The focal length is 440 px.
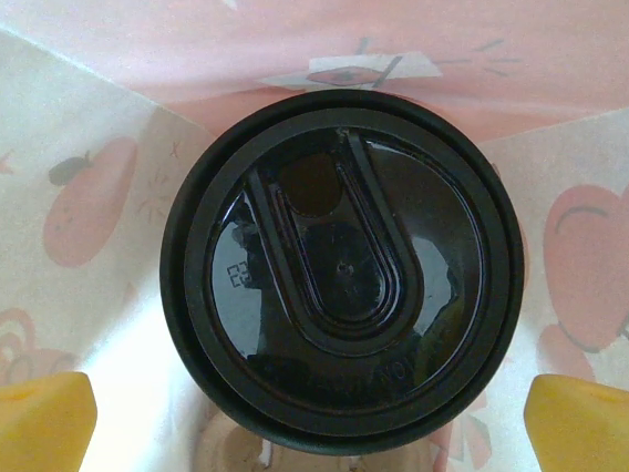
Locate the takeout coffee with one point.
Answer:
(342, 300)

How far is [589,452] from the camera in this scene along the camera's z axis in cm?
7.6

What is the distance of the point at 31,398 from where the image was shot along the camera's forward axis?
76 millimetres

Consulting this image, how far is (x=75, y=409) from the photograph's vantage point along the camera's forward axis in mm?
86

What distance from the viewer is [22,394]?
0.256ft

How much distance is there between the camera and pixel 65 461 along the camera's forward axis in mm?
83

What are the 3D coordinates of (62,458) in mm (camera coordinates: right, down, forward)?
(-49, 43, 82)

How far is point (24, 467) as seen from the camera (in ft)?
0.234

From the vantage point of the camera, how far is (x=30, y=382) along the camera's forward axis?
0.083m

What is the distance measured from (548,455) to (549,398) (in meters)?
0.012

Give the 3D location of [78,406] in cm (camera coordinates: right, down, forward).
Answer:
(-4.8, 3.5, 8.7)

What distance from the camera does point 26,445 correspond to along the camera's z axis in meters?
0.072
